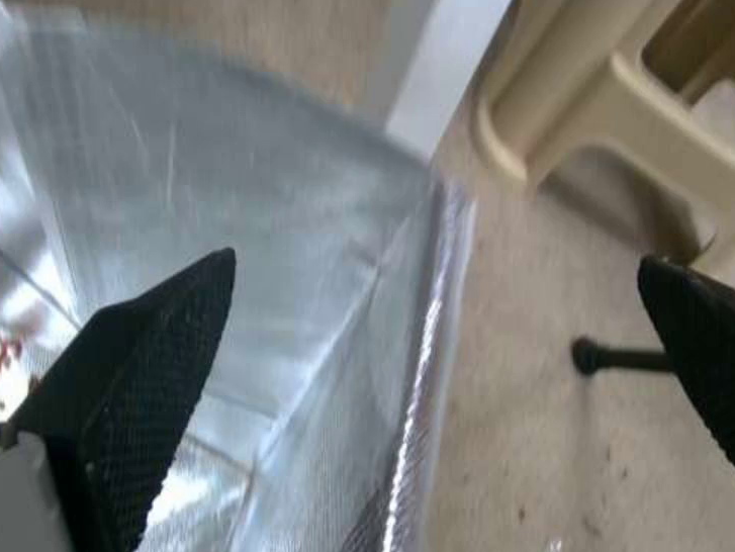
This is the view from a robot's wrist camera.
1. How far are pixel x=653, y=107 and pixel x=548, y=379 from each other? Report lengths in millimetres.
Straight line: 219 millimetres.
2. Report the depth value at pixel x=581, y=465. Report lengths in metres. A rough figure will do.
Looks like 0.44 metres.
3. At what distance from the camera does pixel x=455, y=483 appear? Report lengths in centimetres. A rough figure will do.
The depth is 39 centimetres.
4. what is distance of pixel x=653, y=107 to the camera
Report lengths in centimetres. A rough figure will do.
44 centimetres, roughly.
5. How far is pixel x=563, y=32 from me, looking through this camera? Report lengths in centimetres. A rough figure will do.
Its depth is about 45 centimetres.
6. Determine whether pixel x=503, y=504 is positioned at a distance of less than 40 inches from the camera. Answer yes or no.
Yes
